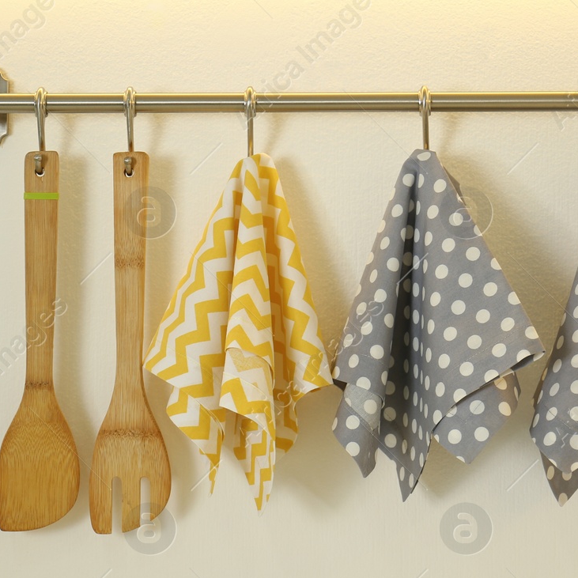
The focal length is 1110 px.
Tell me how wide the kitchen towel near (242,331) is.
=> roughly 12.3 centimetres
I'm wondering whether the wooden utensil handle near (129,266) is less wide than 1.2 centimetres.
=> no
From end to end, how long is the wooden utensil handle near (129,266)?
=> roughly 18.4 centimetres
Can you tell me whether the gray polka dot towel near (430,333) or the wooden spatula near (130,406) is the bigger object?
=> the wooden spatula
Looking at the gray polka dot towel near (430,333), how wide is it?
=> roughly 14.8 centimetres
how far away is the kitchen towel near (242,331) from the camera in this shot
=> roughly 83.7 centimetres
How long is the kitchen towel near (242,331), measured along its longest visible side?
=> roughly 27.0 centimetres
